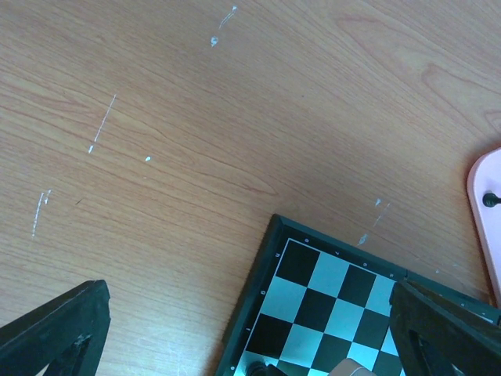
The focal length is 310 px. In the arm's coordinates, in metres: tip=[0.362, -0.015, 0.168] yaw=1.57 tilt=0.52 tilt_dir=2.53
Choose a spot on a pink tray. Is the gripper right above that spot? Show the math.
Pink tray: at (484, 178)
Going straight down, the gripper lands at: (189, 230)
Gap right in the picture ≈ 0.313 m
Gap up in the picture ≈ 0.043 m
Picture right, in the arm's axes = (cos(yaw), sin(yaw)) = (cos(1.57), sin(1.57)) = (0.001, 1.000)
Picture up, in the arm's axes = (-sin(yaw), cos(yaw)) = (-1.000, 0.001)
Move = gap right * picture right + gap up * picture up = 0.313 * (0.001, 1.000) + 0.043 * (-1.000, 0.001) = (-0.043, 0.313) m
Target = tip + move = (0.362, -0.015) + (-0.043, 0.313) = (0.319, 0.298) m
Distance to move = sqrt((-0.043)^2 + 0.313^2) = 0.316 m
Lined up (within 0.02 m)? 0.316 >= 0.02, so no
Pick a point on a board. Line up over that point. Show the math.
Board: at (311, 309)
Going straight down, the gripper lands at: (189, 230)
Gap right in the picture ≈ 0.099 m
Gap up in the picture ≈ -0.069 m
Picture right, in the arm's axes = (cos(yaw), sin(yaw)) = (cos(1.57), sin(1.57)) = (0.001, 1.000)
Picture up, in the arm's axes = (-sin(yaw), cos(yaw)) = (-1.000, 0.001)
Move = gap right * picture right + gap up * picture up = 0.099 * (0.001, 1.000) + (-0.069) * (-1.000, 0.001) = (0.069, 0.099) m
Target = tip + move = (0.362, -0.015) + (0.069, 0.099) = (0.431, 0.084) m
Distance to move = sqrt(0.069^2 + 0.099^2) = 0.121 m
Lined up before the move (within 0.02 m)? 0.121 >= 0.02, so no
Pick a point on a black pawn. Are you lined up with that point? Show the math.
Black pawn: at (491, 200)
Going straight down, the gripper lands at: (189, 230)
Gap right in the picture ≈ 0.318 m
Gap up in the picture ≈ 0.019 m
Picture right, in the arm's axes = (cos(yaw), sin(yaw)) = (cos(1.57), sin(1.57)) = (0.001, 1.000)
Picture up, in the arm's axes = (-sin(yaw), cos(yaw)) = (-1.000, 0.001)
Move = gap right * picture right + gap up * picture up = 0.318 * (0.001, 1.000) + 0.019 * (-1.000, 0.001) = (-0.019, 0.318) m
Target = tip + move = (0.362, -0.015) + (-0.019, 0.318) = (0.343, 0.303) m
Distance to move = sqrt((-0.019)^2 + 0.318^2) = 0.319 m
Lined up (within 0.02 m)? 0.319 >= 0.02, so no
